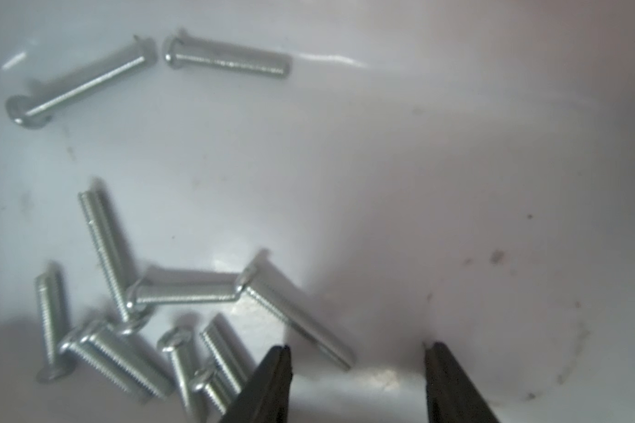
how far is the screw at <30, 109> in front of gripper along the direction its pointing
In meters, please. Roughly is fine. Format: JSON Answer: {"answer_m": 0.03}
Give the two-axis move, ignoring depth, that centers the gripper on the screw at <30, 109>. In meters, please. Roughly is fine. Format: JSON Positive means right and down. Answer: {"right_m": -0.10, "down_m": -0.07}
